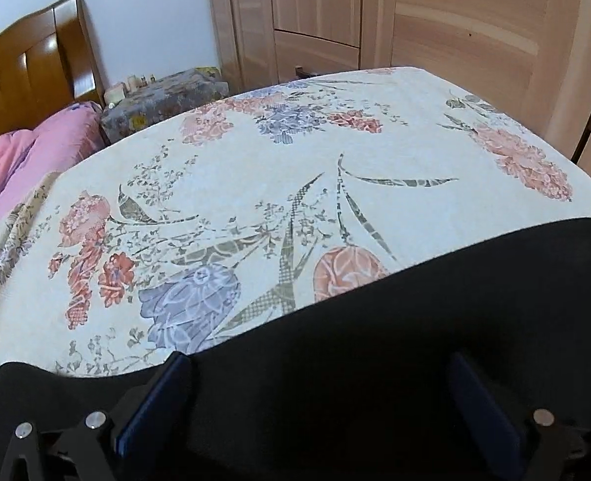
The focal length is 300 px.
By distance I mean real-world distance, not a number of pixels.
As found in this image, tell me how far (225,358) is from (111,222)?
147mm

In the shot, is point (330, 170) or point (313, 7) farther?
point (313, 7)

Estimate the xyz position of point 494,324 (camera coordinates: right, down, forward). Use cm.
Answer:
(7.3, 2.9, 9.1)

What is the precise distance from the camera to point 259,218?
0.17m

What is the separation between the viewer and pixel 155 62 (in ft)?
3.96

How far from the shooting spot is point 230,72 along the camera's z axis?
47.80 inches

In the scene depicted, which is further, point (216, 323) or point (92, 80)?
point (92, 80)

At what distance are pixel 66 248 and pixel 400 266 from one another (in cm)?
22.3

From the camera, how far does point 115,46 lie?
1048 millimetres

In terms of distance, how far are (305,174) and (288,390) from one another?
0.461 feet

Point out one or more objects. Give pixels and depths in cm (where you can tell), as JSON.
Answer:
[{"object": "pants", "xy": [420, 301], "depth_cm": 10.0}, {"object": "cluttered bedside stand", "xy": [164, 96], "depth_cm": 103.2}, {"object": "floral bedsheet", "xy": [271, 180], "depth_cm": 19.8}, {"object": "wooden headboard", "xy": [9, 73]}]

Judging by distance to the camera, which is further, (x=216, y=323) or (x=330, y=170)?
(x=330, y=170)

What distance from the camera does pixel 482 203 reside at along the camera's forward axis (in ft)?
0.56

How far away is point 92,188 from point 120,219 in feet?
0.24

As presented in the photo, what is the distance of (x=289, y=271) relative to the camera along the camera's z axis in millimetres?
148

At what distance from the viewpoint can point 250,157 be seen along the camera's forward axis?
21.8cm

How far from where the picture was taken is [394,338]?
9.6 centimetres

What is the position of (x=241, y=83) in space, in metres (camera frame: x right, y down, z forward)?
(-0.230, -0.648, 1.131)
